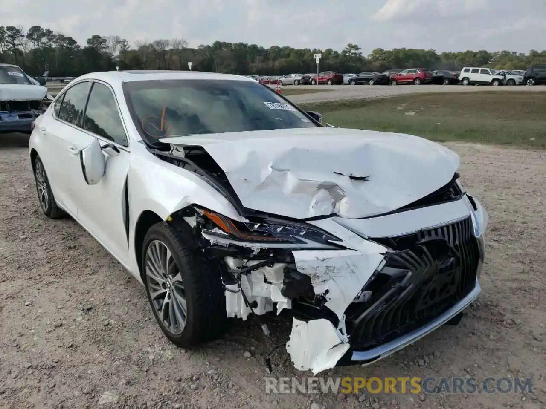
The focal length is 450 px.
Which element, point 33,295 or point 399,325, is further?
point 33,295

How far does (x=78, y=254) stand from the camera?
4203 millimetres

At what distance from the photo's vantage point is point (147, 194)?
107 inches

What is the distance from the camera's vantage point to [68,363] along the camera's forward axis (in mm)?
2658

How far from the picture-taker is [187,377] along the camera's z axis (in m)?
2.52

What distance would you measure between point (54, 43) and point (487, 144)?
82129 millimetres

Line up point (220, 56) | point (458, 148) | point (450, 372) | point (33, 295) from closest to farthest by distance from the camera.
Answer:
point (450, 372)
point (33, 295)
point (458, 148)
point (220, 56)

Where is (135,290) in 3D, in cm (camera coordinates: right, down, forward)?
(-108, 68, 352)

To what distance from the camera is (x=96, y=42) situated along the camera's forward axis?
75.3 metres

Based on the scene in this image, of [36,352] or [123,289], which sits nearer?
[36,352]

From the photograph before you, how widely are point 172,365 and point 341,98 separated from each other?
22180mm

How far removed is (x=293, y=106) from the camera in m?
4.31

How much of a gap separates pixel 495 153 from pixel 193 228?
7.88 meters

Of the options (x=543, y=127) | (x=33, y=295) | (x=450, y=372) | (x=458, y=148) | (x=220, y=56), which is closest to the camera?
(x=450, y=372)

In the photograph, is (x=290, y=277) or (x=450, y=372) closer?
(x=290, y=277)

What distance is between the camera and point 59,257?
4137 millimetres

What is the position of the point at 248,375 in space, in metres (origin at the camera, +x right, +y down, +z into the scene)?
(-0.14, 0.97, 2.54)

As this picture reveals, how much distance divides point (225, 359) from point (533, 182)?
564 cm

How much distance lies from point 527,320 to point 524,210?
2.57 metres

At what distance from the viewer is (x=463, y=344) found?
9.18 feet

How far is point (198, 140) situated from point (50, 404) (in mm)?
1688

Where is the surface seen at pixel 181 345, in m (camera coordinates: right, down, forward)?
(-0.55, 0.85, 2.68)

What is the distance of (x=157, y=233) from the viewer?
8.64 feet
